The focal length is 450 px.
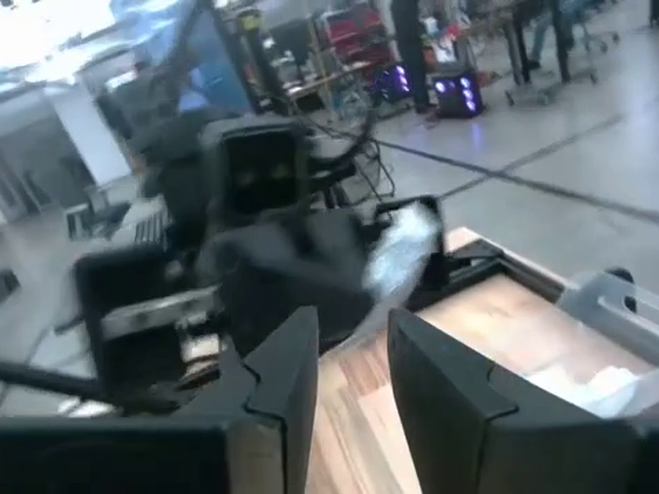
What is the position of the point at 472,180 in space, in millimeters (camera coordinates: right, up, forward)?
(1055, 492, 3342)

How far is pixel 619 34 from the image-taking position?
537.1 cm

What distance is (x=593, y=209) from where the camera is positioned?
2465 mm

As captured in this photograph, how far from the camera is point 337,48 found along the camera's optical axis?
4.545 metres

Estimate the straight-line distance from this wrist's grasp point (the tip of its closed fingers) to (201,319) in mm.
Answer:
111

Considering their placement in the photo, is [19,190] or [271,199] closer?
[271,199]

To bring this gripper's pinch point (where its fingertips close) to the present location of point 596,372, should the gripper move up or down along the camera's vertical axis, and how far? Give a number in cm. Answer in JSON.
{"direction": "down", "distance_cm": 10.5}

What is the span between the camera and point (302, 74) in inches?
178.07

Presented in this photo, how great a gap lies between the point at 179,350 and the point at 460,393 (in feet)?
0.536

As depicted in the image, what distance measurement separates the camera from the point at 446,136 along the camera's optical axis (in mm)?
4581

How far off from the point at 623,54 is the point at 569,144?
8.136ft

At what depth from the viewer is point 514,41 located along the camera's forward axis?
4.824 metres

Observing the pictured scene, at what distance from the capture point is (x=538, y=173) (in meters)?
3.100

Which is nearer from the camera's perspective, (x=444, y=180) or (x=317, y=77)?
(x=444, y=180)

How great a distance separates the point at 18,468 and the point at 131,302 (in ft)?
0.540

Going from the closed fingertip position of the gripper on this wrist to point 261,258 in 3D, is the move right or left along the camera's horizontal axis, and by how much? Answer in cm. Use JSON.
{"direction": "left", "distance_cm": 3.3}

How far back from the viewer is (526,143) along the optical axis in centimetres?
363.6

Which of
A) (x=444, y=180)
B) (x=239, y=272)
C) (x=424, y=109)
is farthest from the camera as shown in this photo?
(x=424, y=109)

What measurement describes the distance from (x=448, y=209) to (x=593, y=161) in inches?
38.81

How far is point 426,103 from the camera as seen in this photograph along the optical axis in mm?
5044

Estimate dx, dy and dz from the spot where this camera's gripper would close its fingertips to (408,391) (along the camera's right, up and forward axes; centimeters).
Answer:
(1.0, -1.0, -2.1)

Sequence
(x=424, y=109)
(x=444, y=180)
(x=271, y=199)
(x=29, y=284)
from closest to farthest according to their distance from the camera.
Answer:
(x=271, y=199) → (x=444, y=180) → (x=29, y=284) → (x=424, y=109)

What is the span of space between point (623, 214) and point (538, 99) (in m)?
2.706

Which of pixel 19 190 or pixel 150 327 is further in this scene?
pixel 19 190

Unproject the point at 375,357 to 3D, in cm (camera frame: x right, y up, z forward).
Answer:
(5.9, -14.5, 58.6)

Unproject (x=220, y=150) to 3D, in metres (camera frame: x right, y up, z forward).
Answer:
(-0.053, 0.047, 0.215)

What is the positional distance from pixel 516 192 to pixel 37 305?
398.0 cm
